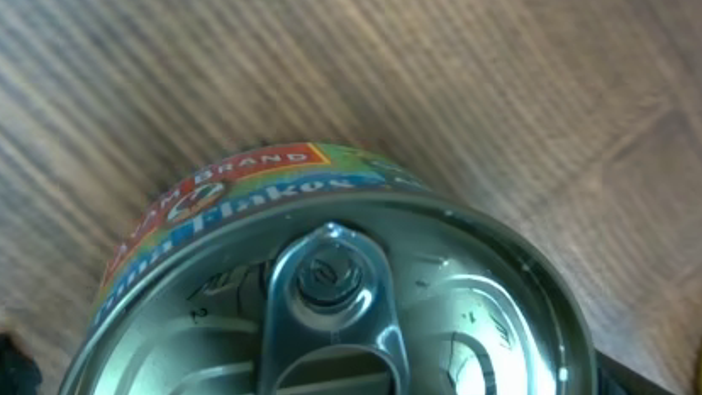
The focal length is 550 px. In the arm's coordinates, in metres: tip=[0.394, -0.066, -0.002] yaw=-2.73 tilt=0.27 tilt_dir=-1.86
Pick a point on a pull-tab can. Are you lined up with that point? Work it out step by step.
Pull-tab can: at (338, 333)
Where the gripper would land: (271, 366)
Gap right in the image ~ 0.005 m
Gap up in the image ~ 0.017 m
Image right, in the arm's axes = (cos(yaw), sin(yaw)) = (cos(-2.73), sin(-2.73)) = (-0.916, -0.400)
Image up, in the arm's axes = (-sin(yaw), cos(yaw)) = (0.400, -0.916)
Move = gap right * image right + gap up * image up = 0.005 * (-0.916, -0.400) + 0.017 * (0.400, -0.916) = (0.002, -0.018) m
Target = tip + move = (0.394, -0.066) + (0.002, -0.018) = (0.396, -0.084) m
Distance to move = sqrt(0.002**2 + (-0.018)**2) = 0.018 m
Lined up (within 0.02 m)? 0.018 < 0.02, so yes
